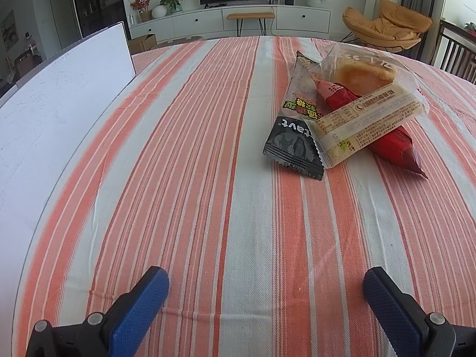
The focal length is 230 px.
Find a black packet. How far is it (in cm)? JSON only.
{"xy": [293, 133], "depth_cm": 15.3}
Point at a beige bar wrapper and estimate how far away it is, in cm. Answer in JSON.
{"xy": [370, 117], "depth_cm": 14.3}
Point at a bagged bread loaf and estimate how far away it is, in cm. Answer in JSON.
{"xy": [368, 72], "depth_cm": 18.0}
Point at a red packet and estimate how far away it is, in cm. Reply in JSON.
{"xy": [392, 141], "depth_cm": 14.2}
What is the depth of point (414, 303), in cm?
6.9
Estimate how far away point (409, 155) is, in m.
0.132
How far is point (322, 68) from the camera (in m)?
0.205
